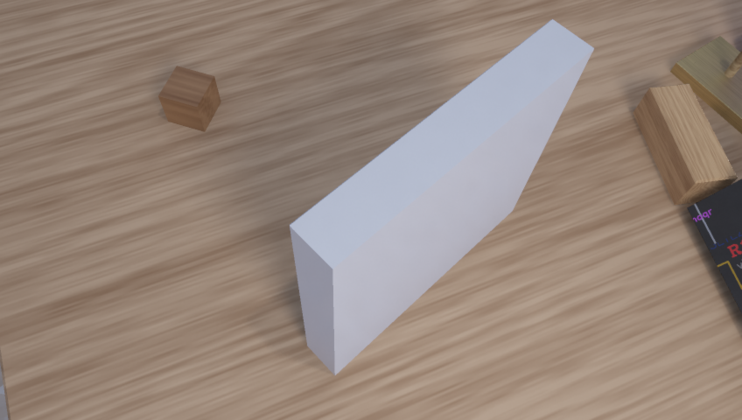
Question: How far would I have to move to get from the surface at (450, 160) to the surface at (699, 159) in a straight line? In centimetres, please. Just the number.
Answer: 24

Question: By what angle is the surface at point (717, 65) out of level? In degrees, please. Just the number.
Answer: 0

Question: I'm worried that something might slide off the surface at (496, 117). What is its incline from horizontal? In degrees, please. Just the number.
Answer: 0

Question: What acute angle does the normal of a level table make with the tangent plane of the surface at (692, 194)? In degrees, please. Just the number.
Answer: 0

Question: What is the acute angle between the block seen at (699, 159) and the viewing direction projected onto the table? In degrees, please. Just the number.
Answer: 14

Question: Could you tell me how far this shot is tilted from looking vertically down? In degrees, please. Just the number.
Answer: 29

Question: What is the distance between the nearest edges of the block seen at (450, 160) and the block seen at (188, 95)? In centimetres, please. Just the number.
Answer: 16

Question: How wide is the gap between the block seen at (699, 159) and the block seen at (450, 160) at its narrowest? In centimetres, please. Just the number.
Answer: 11

